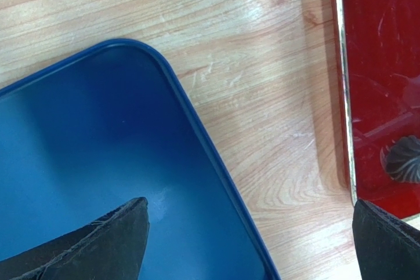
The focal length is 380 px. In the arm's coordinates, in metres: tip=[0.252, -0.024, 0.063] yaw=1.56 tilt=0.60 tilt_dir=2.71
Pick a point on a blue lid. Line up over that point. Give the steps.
Blue lid: at (50, 212)
Going straight down, the gripper lands at: (222, 166)
Error right in the image ≈ -0.087 m
Error up in the image ≈ -0.018 m
Image right, in the arm's axes = (cos(yaw), sin(yaw)) = (cos(1.56), sin(1.56)) = (0.011, 1.000)
Image up, in the arm's axes = (-sin(yaw), cos(yaw)) = (-1.000, 0.011)
Move = error right × image right + error up × image up = -0.087 × (0.011, 1.000) + (-0.018) × (-1.000, 0.011) = (0.017, -0.087) m
Goal = tip + move = (0.252, -0.024) + (0.017, -0.087) = (0.269, -0.111) m
Length of the move = √(0.017² + (-0.087)²) = 0.089 m
Lined up already (within 0.02 m)? 0.089 ≥ 0.02, so no
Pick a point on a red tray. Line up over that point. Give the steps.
Red tray: at (416, 37)
Going straight down, the gripper lands at: (222, 166)
Error right in the image ≈ 0.110 m
Error up in the image ≈ 0.065 m
Image right, in the arm's axes = (cos(yaw), sin(yaw)) = (cos(1.56), sin(1.56)) = (0.011, 1.000)
Image up, in the arm's axes = (-sin(yaw), cos(yaw)) = (-1.000, 0.011)
Move = error right × image right + error up × image up = 0.110 × (0.011, 1.000) + 0.065 × (-1.000, 0.011) = (-0.064, 0.111) m
Goal = tip + move = (0.252, -0.024) + (-0.064, 0.111) = (0.188, 0.087) m
Length of the move = √((-0.064)² + 0.111²) = 0.128 m
Lined up already (within 0.02 m)? 0.128 ≥ 0.02, so no
